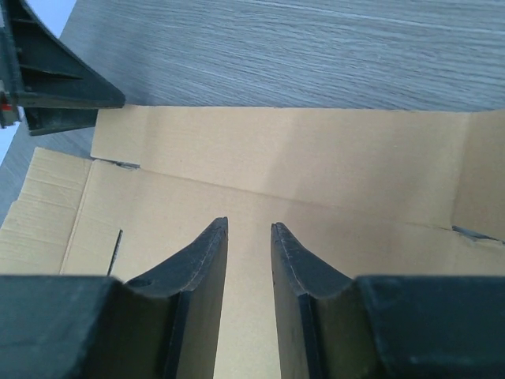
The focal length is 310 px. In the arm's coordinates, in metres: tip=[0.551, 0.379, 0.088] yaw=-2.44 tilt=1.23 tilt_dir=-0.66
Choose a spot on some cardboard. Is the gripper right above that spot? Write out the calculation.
Cardboard: at (372, 187)
Going straight down, the gripper lands at: (294, 240)
Gap right in the image ≈ 0.050 m
Gap up in the image ≈ 0.027 m
Image right, in the arm's axes = (cos(yaw), sin(yaw)) = (cos(-2.44), sin(-2.44)) = (-0.764, -0.645)
Image up, in the arm's axes = (-sin(yaw), cos(yaw)) = (0.645, -0.764)
Move = gap right × image right + gap up × image up = 0.050 × (-0.764, -0.645) + 0.027 × (0.645, -0.764) = (-0.021, -0.053) m
New position = tip + move = (0.551, 0.379) + (-0.021, -0.053) = (0.530, 0.326) m
Length of the move = √((-0.021)² + (-0.053)²) = 0.057 m
Lined up (within 0.02 m)? 0.057 ≥ 0.02, so no
